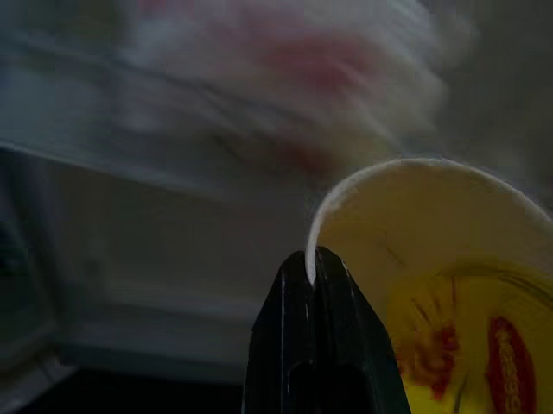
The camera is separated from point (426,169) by 122 millimeters.
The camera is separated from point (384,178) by 119 millimeters.
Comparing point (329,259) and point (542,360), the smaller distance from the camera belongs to point (329,259).
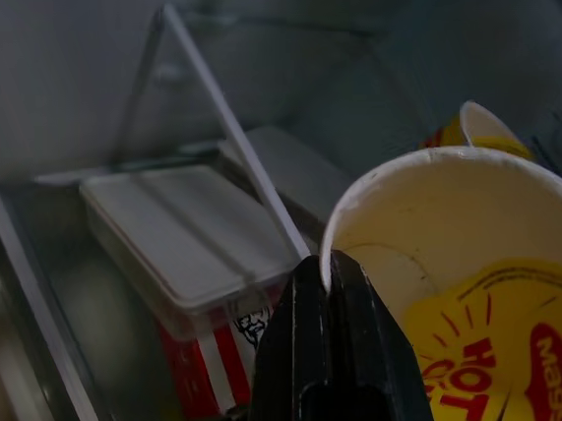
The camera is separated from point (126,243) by 334 millimeters.
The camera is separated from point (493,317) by 129 millimeters.
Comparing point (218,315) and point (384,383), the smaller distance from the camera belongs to point (384,383).
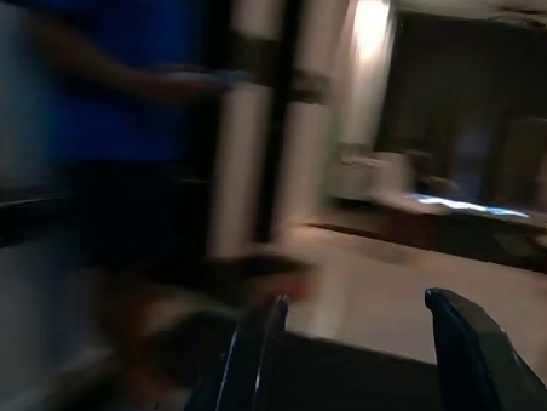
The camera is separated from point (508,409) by 68 millimeters.
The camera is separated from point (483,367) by 73 millimeters.
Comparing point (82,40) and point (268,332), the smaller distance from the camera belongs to point (268,332).
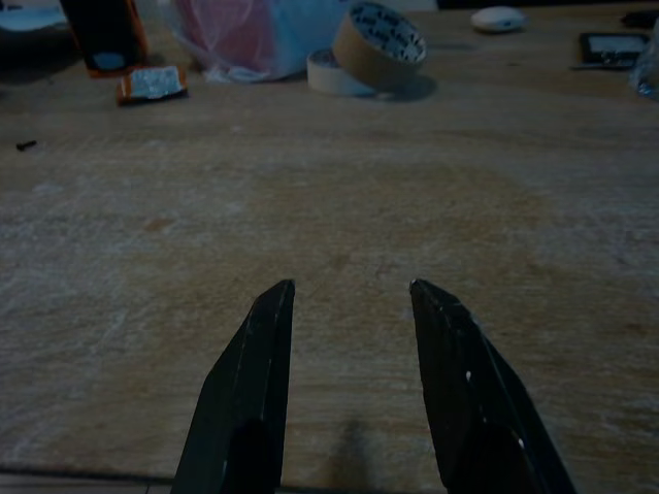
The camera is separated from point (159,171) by 293 millimeters.
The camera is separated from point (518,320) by 177 millimeters.
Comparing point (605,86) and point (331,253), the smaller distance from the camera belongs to point (331,253).
